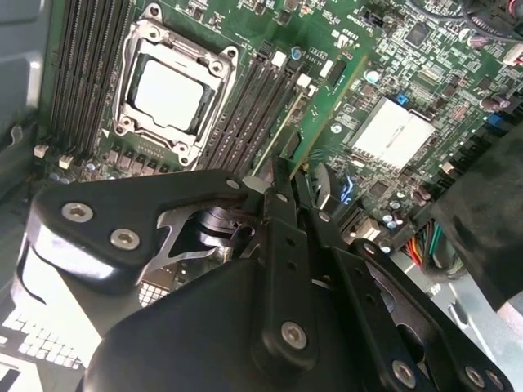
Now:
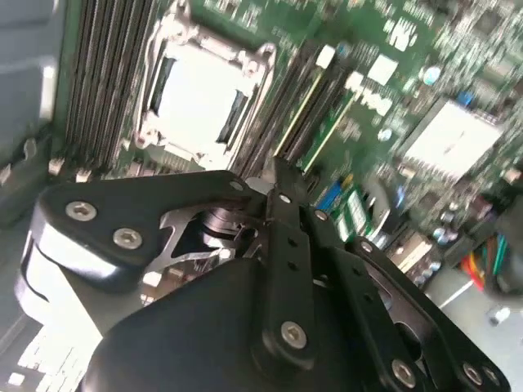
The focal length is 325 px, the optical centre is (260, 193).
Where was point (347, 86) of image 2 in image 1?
[302, 85]
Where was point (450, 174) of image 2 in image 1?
[394, 165]
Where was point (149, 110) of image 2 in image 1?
[126, 102]
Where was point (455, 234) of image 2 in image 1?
[401, 220]
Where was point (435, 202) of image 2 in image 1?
[383, 191]
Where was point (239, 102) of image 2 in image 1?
[206, 97]
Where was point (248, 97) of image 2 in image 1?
[214, 93]
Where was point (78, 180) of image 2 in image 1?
[60, 164]
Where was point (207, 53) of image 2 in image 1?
[177, 52]
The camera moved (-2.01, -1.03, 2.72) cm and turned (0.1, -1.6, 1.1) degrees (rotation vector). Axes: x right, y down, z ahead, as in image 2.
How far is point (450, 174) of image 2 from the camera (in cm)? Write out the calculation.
In image 1: (394, 165)
Lens distortion: small
Without the rotation = (394, 165) rotated by (-0.1, 1.6, -1.1) degrees = (404, 163)
Shift in x = 404 − 450 = -46 px
Pixels from centre = 404 − 260 = 144 px
Depth = (focal length × move right − pixels from centre × move ahead) / shift = (325 × (-2.01) − 144 × 2.72) / (-46) = (-653.25 − 391.68) / (-46) = -1044.93 / (-46) = 22.7 cm
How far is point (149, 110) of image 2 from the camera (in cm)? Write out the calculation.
In image 1: (126, 102)
Lens distortion: small
Without the rotation = (126, 102) rotated by (-0.1, 1.6, -1.1) degrees = (135, 106)
Shift in x = 135 − 149 = -14 px
Pixels from centre = 135 − 260 = -125 px
Depth = (focal length × move right − pixels from centre × move ahead) / shift = (325 × (-2.01) − (-125) × 2.72) / (-14) = (-653.25 − (-340)) / (-14) = -313.25 / (-14) = 22.4 cm
